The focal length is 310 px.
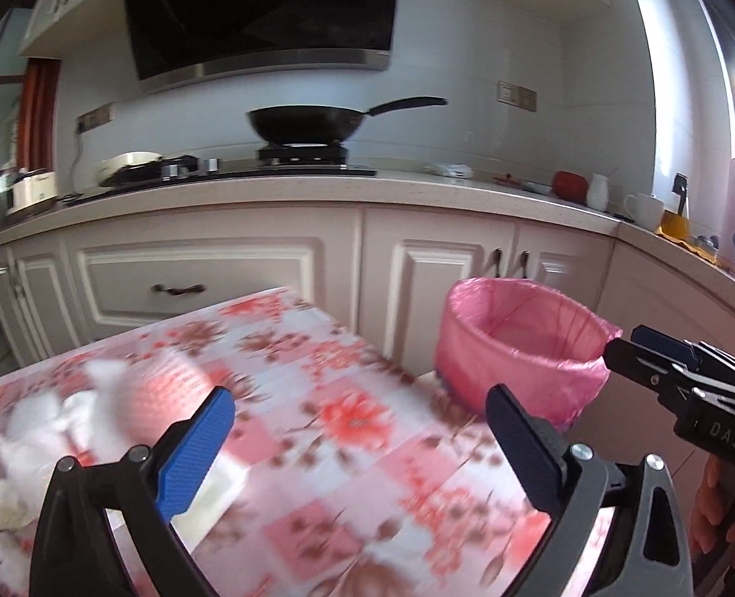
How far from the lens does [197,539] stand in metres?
0.137

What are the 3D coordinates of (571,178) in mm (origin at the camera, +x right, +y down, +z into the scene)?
(655, -388, 768)

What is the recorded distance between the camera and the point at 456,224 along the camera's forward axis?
514 millimetres

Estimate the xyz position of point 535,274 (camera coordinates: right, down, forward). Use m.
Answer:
(0.353, -0.051, 0.572)

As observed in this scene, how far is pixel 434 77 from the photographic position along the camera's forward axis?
2.769ft

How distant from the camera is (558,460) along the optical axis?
63 millimetres

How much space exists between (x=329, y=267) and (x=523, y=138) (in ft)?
3.142

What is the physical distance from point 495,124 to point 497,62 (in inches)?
10.47

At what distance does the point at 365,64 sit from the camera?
769mm

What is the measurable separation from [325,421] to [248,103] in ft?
3.425

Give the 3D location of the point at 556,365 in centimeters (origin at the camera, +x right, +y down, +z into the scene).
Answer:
(18.4, 6.4, 25.1)

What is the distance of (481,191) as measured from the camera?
46.5cm

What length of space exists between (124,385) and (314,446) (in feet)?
0.586

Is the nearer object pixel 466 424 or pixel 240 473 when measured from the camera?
pixel 240 473

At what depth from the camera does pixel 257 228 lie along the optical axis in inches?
19.57

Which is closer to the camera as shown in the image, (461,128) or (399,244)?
(399,244)

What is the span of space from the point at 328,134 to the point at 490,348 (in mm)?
588

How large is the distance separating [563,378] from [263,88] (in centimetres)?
112.7

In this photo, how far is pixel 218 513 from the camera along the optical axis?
0.163 meters

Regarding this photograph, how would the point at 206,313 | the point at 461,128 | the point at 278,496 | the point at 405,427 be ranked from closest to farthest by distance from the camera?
the point at 278,496 → the point at 405,427 → the point at 206,313 → the point at 461,128

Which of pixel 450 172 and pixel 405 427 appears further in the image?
pixel 450 172

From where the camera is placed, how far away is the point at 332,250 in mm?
528

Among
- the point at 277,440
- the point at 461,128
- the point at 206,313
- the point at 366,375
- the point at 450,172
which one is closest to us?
the point at 277,440
